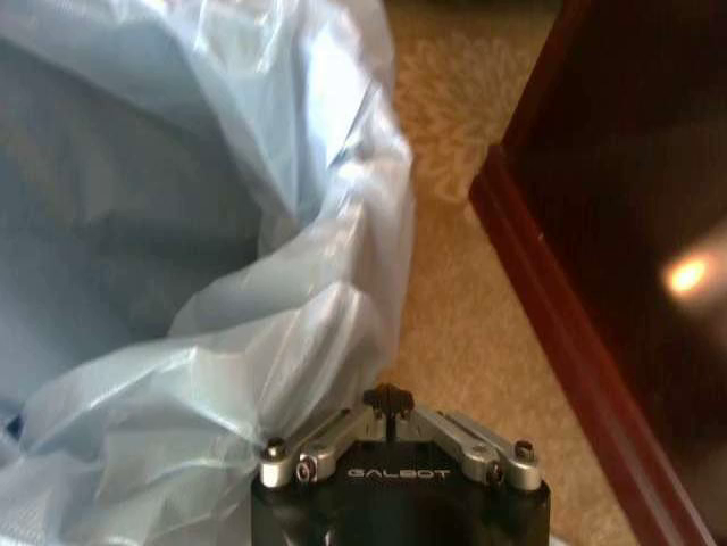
Q1. Pick the nearer of the spot at 435,295 and the spot at 662,382. Reply in plain English.
A1. The spot at 662,382 is in front.

Q2. I'm trying to figure out if the spot at 592,226 or the spot at 686,329 is closer to the camera. Which? Reply in plain English.
A2. The nearer one is the spot at 686,329.

Q3. Give the 3D distance separating the spot at 662,382 and the spot at 437,246. Reply in plain English.
A3. Roughly 10.2 in.

Q4. How far does the spot at 402,108 lie from the point of view of this shot? Reply in plain English.
A4. 24.3 in.

